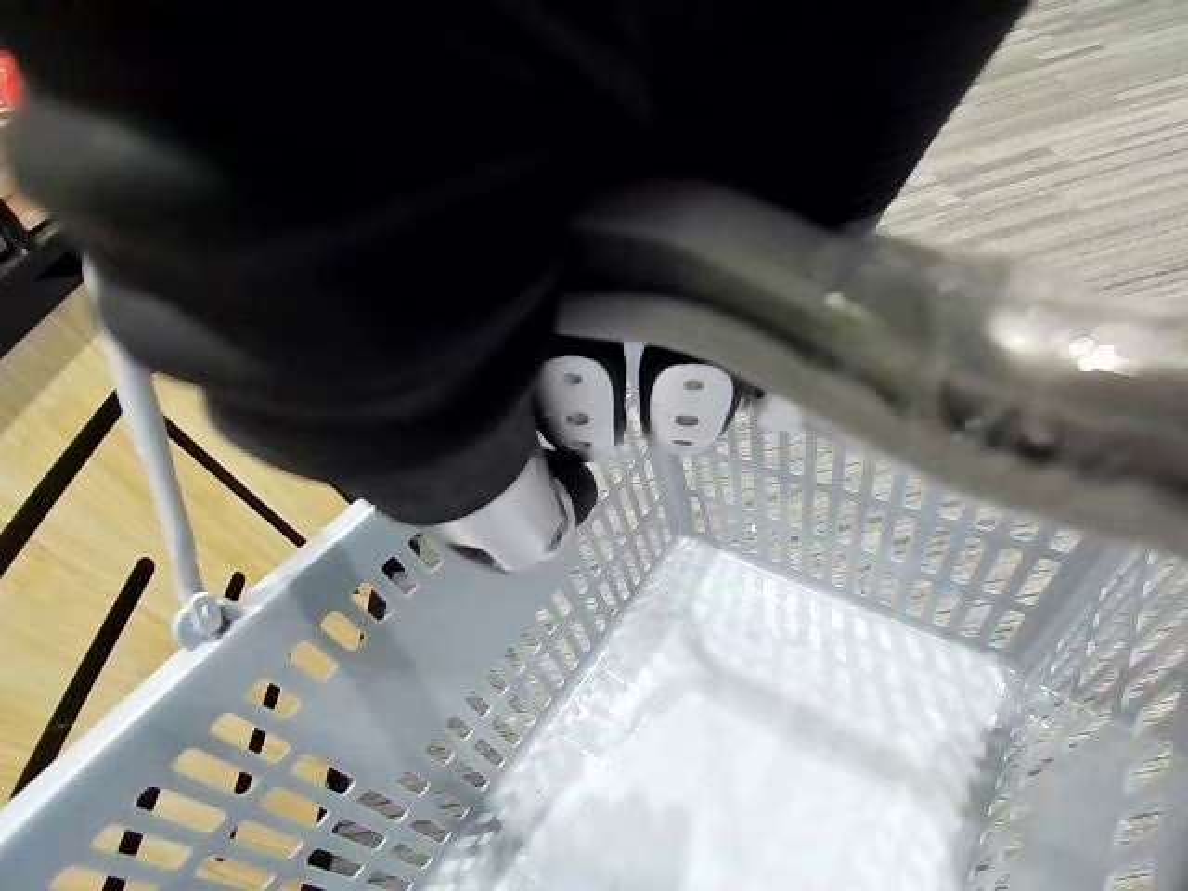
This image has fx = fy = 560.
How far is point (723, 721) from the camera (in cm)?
30.2
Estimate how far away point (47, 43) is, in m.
0.039
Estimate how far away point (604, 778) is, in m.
0.296
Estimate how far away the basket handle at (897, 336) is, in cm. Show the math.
Actual size: about 2.3 cm
Edges: (866, 444), (924, 248)
Apparent size = sqrt((924 - 866)^2 + (444 - 248)^2) = 204 px
Distance from the camera = focal length * actual size / apparent size = 560 * 2.3 / 204 = 6.3 cm
